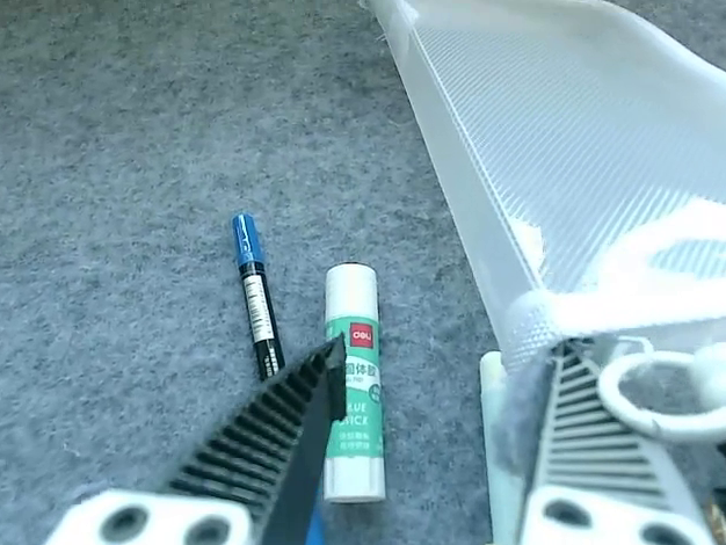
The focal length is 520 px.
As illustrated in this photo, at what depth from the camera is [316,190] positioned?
0.813 feet

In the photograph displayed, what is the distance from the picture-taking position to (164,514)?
0.076 meters

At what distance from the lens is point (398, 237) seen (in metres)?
0.232

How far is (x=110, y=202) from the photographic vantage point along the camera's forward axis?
0.255m

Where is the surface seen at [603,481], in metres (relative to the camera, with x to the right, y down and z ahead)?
(0.037, 0.033, 0.082)

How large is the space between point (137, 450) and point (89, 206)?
0.408ft

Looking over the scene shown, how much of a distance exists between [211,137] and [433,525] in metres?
0.207

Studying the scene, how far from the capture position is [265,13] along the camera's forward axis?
315 millimetres

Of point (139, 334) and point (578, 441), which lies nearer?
point (578, 441)

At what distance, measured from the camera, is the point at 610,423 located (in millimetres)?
95

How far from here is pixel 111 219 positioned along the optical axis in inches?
9.84

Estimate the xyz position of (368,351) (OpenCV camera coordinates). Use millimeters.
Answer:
(2, 29, 188)

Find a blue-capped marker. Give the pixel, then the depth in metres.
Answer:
(254,296), 0.216 metres

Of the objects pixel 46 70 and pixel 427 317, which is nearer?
pixel 427 317

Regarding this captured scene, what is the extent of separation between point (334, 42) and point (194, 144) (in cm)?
10.1

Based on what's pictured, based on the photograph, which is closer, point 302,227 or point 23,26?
point 302,227

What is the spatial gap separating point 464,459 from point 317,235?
11.2 cm

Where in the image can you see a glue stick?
(354, 376)

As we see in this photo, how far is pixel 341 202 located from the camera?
0.243m
